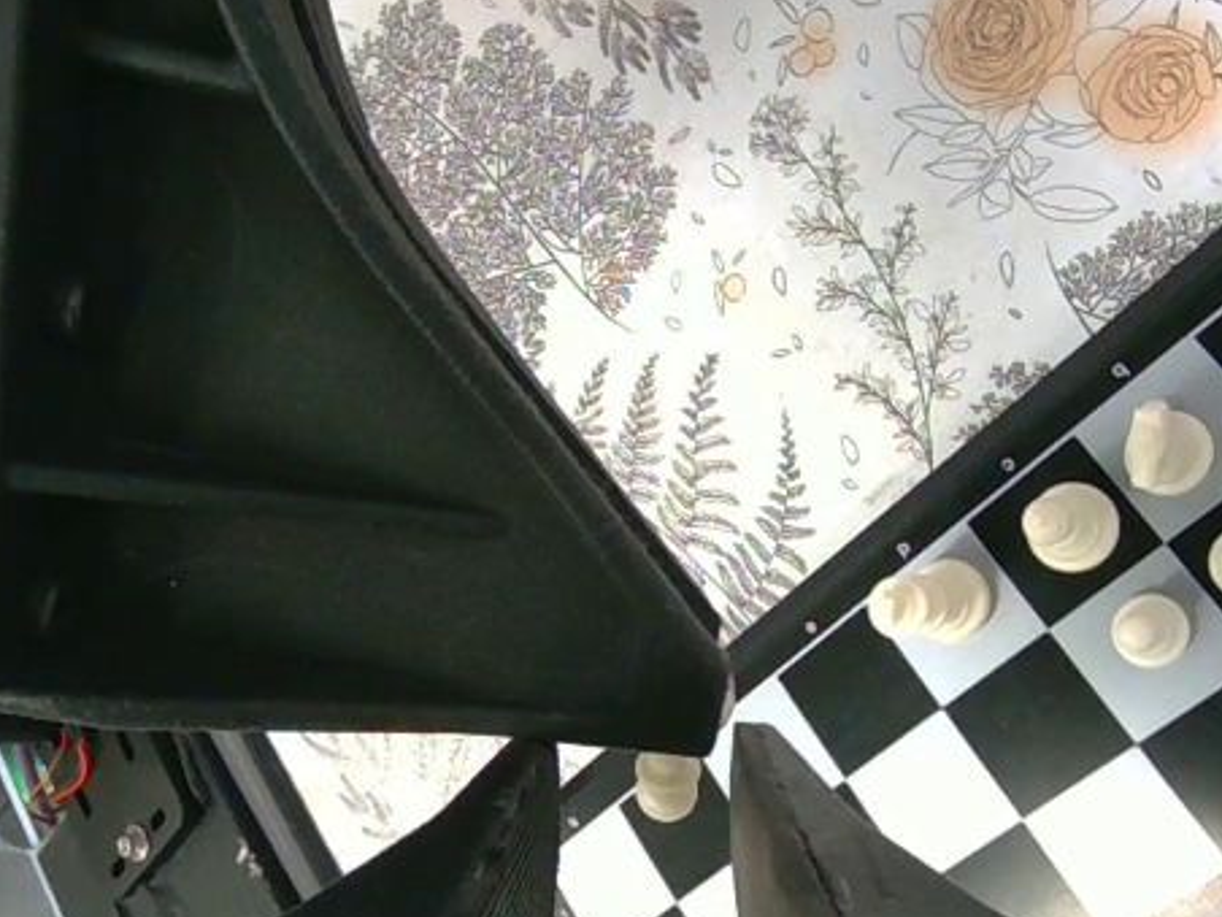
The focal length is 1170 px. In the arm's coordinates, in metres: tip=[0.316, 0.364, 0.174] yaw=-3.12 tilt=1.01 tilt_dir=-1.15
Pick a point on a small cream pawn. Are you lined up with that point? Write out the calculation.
Small cream pawn: pixel (934, 601)
Where the gripper would land if it went straight down: (989, 685)
Error right in the picture ~ -0.010 m
Error up in the picture ~ 0.020 m
Picture right, in the arm's axes = (cos(yaw), sin(yaw)) = (cos(-3.12), sin(-3.12)) = (-1.000, -0.022)
Picture up, in the arm's axes = (-sin(yaw), cos(yaw)) = (0.022, -1.000)
Move = error right * picture right + error up * picture up = -0.010 * (-1.000, -0.022) + 0.020 * (0.022, -1.000) = (0.010, -0.020) m
Goal = tip + move = (0.316, 0.364) + (0.010, -0.020) = (0.326, 0.344) m
Length of the move = sqrt(0.010**2 + (-0.020)**2) = 0.022 m
Lined up (within 0.02 m)? 0.022 >= 0.02, so no
